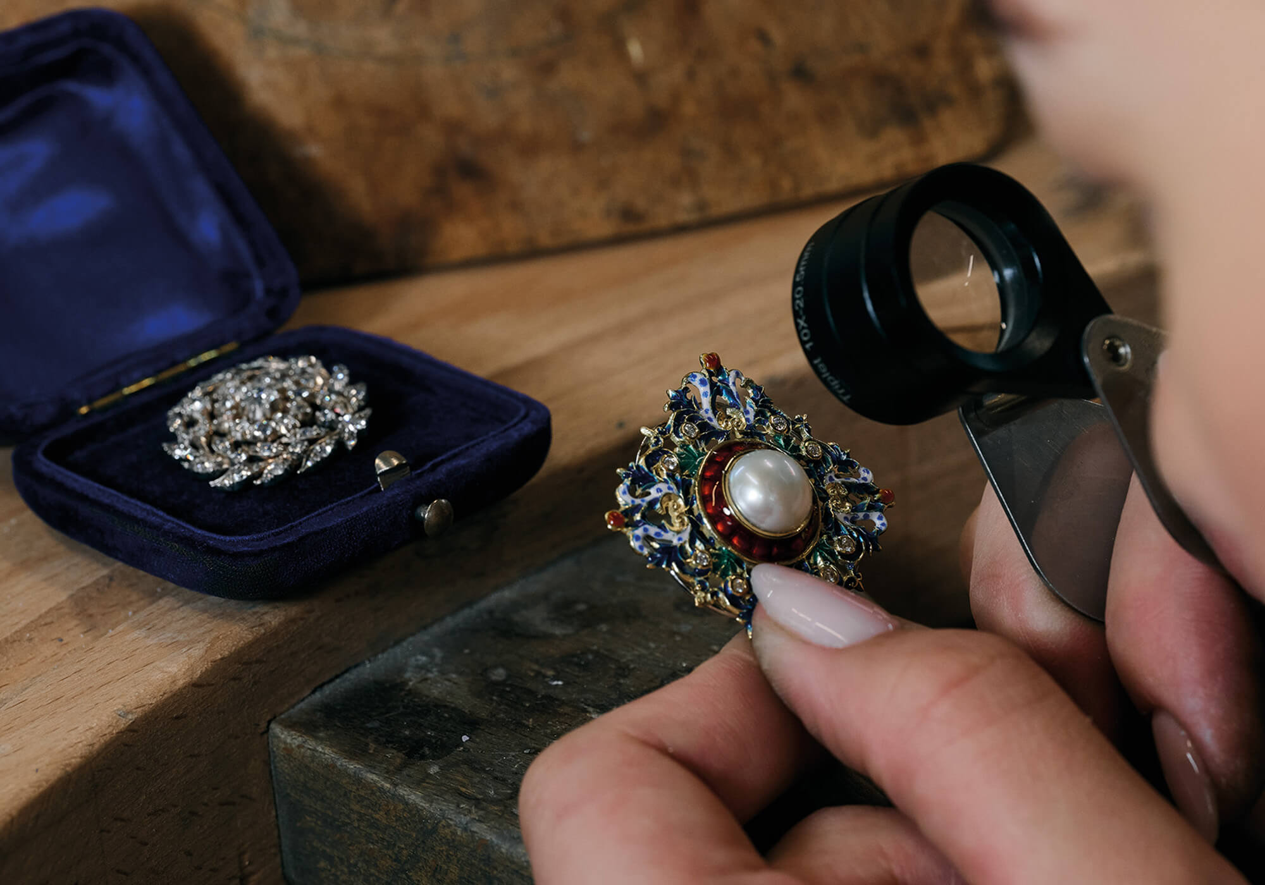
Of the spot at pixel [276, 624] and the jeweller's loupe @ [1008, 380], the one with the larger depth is the spot at pixel [276, 624].
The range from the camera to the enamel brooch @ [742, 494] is 170 mm.
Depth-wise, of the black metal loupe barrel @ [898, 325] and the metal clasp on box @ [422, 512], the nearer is the black metal loupe barrel.
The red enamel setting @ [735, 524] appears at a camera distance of 170 mm.
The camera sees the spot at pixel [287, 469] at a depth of 217 mm.
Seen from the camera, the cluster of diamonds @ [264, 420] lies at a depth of 223 mm.
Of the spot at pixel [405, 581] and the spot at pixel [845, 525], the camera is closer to the spot at pixel [845, 525].
